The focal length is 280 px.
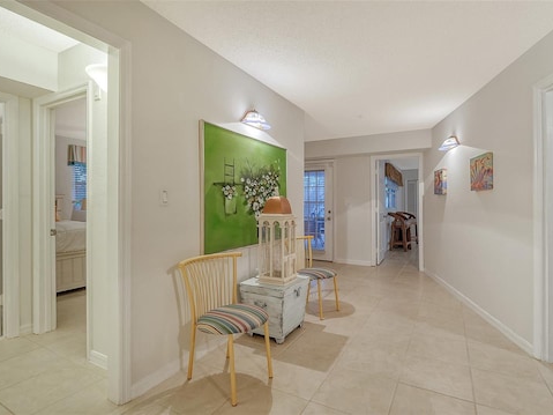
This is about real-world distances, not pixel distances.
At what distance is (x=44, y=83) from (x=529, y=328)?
4481mm

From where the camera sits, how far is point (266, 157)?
3.06 meters

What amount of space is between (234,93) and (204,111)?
0.47 metres

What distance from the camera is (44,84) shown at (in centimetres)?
256

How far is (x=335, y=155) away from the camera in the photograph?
5.60 metres

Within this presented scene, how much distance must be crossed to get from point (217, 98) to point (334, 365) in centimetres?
232

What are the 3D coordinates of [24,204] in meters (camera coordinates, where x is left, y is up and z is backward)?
(2.26, 0.03, -2.76)

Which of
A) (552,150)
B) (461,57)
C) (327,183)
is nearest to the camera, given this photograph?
(552,150)

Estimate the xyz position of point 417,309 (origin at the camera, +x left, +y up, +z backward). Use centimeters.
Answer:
(-163, -116, -315)

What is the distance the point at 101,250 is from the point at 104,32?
1.42 metres

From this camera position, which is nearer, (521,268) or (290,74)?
(521,268)

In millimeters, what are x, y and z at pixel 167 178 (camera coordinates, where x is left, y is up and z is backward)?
(737, 200, -2027)

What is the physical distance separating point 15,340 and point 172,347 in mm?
1658

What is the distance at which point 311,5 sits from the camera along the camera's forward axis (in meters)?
1.82

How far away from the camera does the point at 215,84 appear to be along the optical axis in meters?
2.45

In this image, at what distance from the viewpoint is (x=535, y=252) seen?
6.74 feet

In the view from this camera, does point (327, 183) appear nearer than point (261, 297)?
No

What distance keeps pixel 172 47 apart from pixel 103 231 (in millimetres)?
1404

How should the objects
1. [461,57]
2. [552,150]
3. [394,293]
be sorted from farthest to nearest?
[394,293]
[461,57]
[552,150]

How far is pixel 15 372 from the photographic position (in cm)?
214

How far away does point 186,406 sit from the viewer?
171cm

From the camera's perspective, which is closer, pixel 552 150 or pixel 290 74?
pixel 552 150

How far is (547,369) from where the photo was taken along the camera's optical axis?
6.24ft
